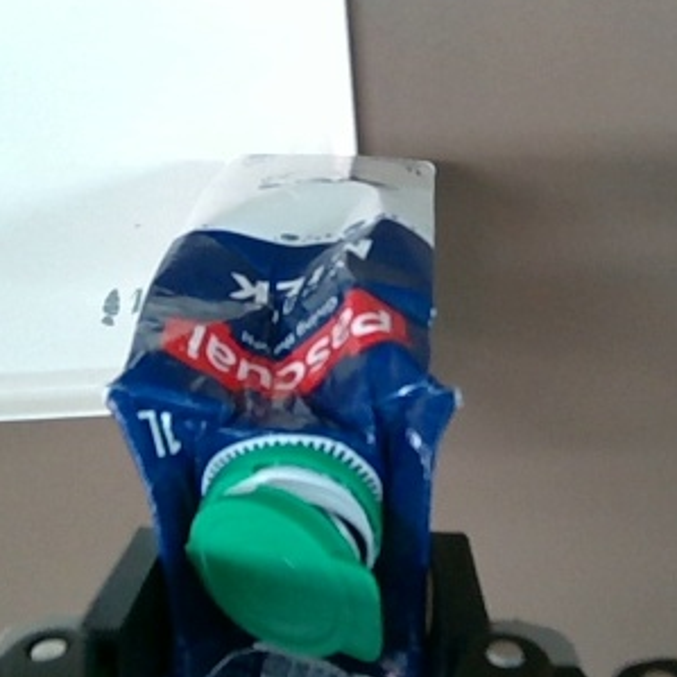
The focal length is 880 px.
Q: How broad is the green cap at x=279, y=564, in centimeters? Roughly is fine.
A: About 3 cm.
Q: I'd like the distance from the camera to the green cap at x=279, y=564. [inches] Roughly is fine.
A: The depth is 5 in.
